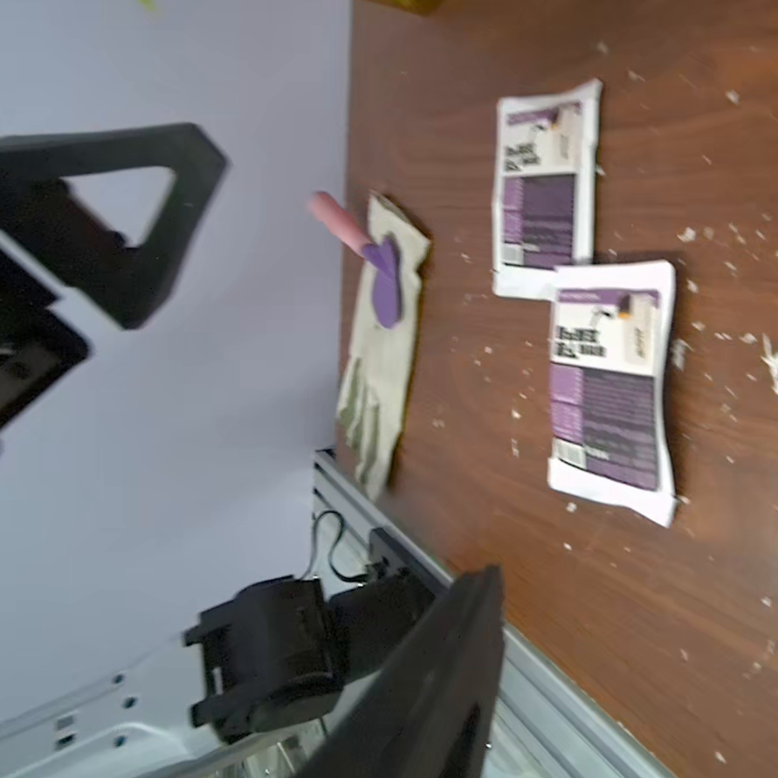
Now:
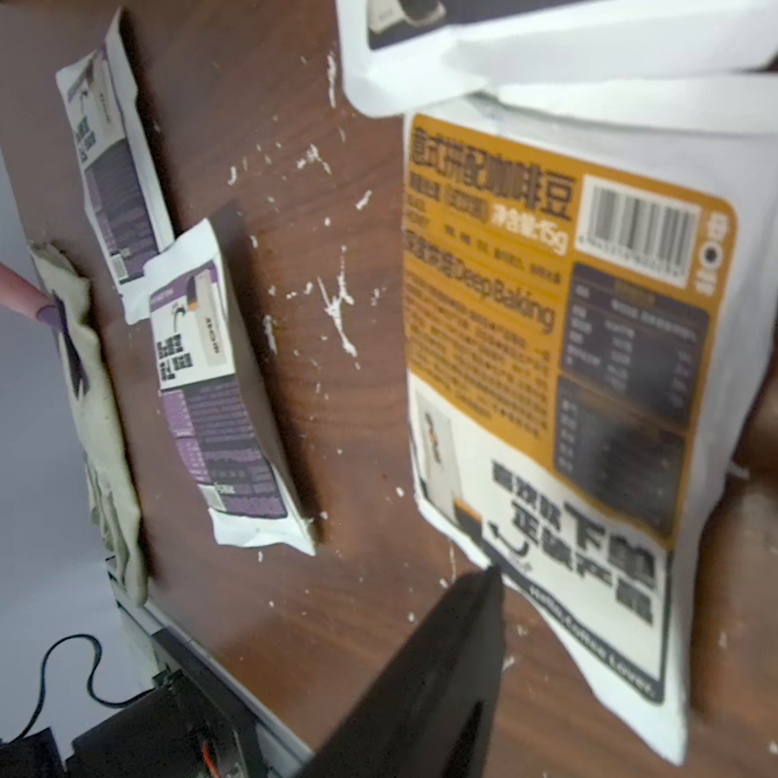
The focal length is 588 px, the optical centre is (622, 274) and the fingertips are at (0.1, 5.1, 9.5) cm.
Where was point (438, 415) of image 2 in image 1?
out of view
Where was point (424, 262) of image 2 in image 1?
out of view
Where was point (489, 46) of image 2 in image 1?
out of view
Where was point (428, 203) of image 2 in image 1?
out of view
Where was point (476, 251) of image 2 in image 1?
out of view
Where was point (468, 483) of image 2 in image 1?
out of view
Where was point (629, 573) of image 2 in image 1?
out of view
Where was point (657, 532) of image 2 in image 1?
out of view
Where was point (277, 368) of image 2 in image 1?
[676, 380]
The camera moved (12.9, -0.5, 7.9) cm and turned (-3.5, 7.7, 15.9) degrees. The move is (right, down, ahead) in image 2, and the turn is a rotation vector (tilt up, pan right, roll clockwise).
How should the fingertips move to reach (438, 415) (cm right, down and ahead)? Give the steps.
Same point in image 1: out of view, so can't triangulate
Depth by eye ≈ 13.8 cm
Right of the camera ≈ -4.3 cm
Down from the camera ≈ 3.1 cm
From the fingertips = (right, down, depth) − fingertips = (-4.3, 3.1, 13.8) − (0.1, 5.1, 9.5) = (-4.4, -2.0, 4.3) cm
Would closing now pinch that exact spot? no
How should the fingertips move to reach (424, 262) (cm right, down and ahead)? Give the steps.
Same point in image 1: out of view, so can't triangulate
Depth by eye ≈ 13.2 cm
Right of the camera = (x − centre x) × depth ÷ focal length = (424 − 622) × 13.2 ÷ 588 = -4.4 cm
Down from the camera = (y − centre y) × depth ÷ focal length = (262 − 274) × 13.2 ÷ 588 = -0.3 cm
From the fingertips = (right, down, depth) − fingertips = (-4.4, -0.3, 13.2) − (0.1, 5.1, 9.5) = (-4.5, -5.4, 3.7) cm
Would closing now pinch that exact spot? no
